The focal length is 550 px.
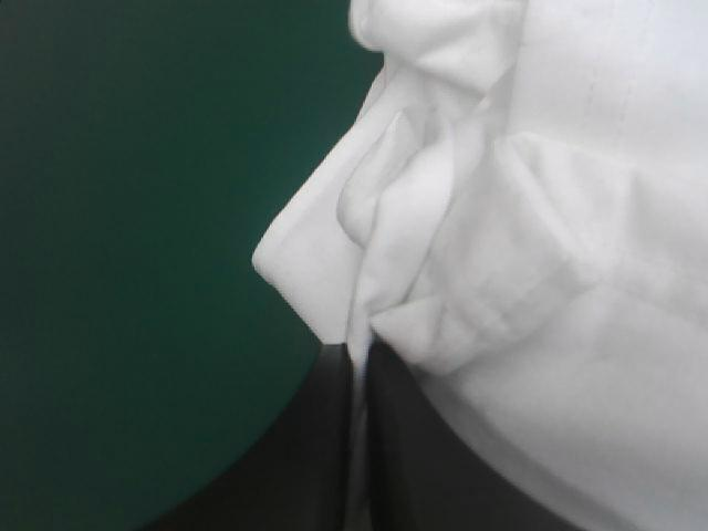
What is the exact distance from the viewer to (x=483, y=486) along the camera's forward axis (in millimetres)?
69

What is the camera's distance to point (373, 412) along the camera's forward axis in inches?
3.75

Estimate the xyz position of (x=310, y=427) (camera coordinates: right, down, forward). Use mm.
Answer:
(-7, 29, 84)

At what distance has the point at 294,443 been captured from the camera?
8.0cm

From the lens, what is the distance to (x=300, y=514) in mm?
61

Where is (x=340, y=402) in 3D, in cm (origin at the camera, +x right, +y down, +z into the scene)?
(-0.2, 2.8, 9.5)

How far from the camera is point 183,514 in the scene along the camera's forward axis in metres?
0.060

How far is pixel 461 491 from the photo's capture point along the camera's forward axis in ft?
0.222

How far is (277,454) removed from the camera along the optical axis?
0.252 feet

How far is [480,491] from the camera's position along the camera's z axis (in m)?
0.068

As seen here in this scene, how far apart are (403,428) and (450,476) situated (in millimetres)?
14

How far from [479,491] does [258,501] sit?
0.088 feet
